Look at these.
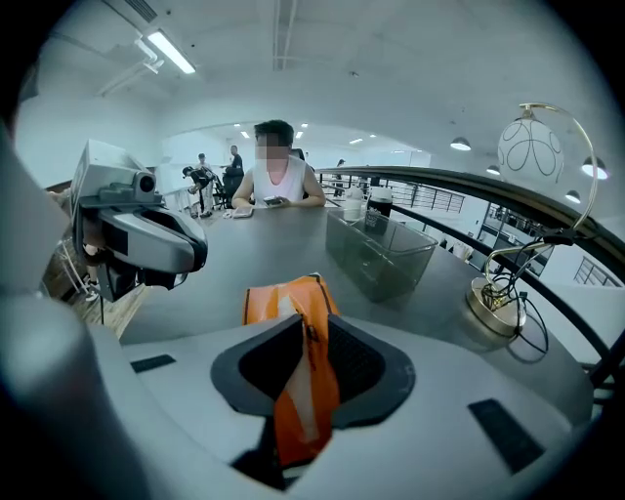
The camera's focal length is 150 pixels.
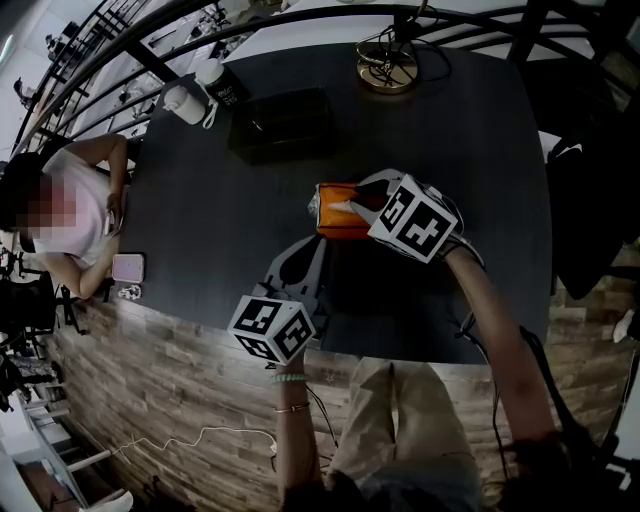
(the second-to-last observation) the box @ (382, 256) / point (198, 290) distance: 309 millimeters
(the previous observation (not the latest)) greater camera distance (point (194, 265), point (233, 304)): point (233, 304)
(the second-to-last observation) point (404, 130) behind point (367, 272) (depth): 2699 millimeters
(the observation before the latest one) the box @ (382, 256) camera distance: 190 millimeters
